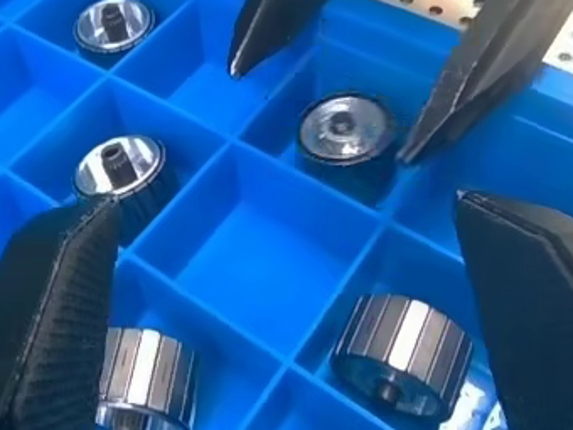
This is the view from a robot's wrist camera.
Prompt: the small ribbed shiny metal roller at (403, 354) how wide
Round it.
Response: 3 centimeters

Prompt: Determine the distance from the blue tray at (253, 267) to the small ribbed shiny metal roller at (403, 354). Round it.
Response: 6 centimeters

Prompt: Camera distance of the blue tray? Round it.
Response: 22 centimeters

